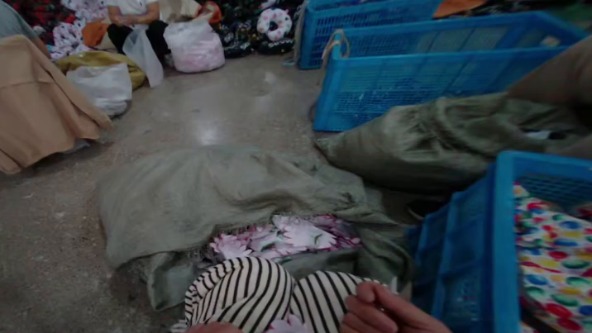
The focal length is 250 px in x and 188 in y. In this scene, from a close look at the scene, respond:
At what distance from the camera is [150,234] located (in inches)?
20.75

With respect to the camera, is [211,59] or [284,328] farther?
[211,59]

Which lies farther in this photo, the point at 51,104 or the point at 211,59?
the point at 211,59

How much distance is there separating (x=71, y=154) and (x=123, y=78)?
687 millimetres

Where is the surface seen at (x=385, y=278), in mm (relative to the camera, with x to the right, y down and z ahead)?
(170, 299, 582)

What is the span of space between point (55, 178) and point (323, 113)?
133.2 centimetres

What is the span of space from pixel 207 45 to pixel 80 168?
156.5cm

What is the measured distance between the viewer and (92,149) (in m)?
1.128

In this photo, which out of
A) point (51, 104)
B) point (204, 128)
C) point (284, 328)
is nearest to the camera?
point (284, 328)

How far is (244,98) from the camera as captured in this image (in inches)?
67.88

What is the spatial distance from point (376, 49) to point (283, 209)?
1.232 metres

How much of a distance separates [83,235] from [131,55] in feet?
5.636

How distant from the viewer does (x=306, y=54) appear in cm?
202.2

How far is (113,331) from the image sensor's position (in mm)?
485

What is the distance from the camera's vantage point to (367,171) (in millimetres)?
1038

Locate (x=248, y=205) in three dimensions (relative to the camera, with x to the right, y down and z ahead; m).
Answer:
(-0.123, 0.143, 0.719)

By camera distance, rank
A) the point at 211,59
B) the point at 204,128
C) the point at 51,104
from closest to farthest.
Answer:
the point at 51,104
the point at 204,128
the point at 211,59

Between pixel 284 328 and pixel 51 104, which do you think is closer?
pixel 284 328

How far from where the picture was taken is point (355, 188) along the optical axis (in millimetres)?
877

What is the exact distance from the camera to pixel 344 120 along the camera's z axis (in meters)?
1.418

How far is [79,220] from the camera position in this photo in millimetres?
748

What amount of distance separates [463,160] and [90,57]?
6.758 feet

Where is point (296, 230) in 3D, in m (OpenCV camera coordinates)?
(0.005, 0.222, 0.705)
